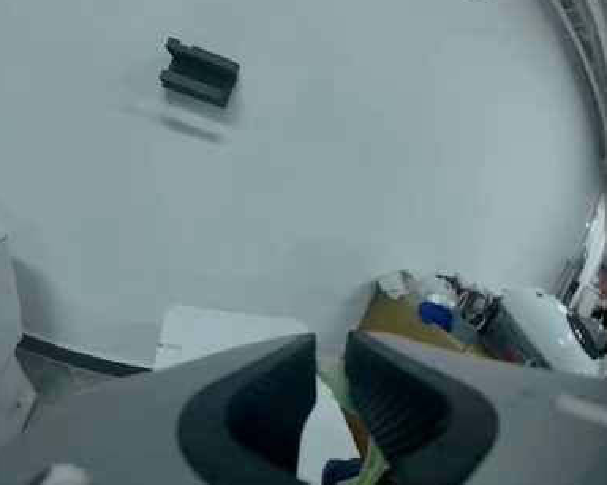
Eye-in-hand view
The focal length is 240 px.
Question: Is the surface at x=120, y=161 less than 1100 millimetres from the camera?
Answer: yes

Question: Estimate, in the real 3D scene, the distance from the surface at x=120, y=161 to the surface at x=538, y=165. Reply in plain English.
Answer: The surface at x=120, y=161 and the surface at x=538, y=165 sit about 1972 millimetres from each other.

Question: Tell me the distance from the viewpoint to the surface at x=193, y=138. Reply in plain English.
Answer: The surface at x=193, y=138 has a depth from the camera of 560 millimetres.

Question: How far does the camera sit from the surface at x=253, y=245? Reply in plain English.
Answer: The z-distance from the camera to the surface at x=253, y=245 is 727 millimetres.

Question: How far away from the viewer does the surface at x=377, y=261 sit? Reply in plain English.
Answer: The range from the camera to the surface at x=377, y=261 is 886 millimetres.

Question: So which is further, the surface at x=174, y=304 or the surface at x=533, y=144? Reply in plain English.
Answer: Between the surface at x=174, y=304 and the surface at x=533, y=144, the more distant from the lens is the surface at x=533, y=144.

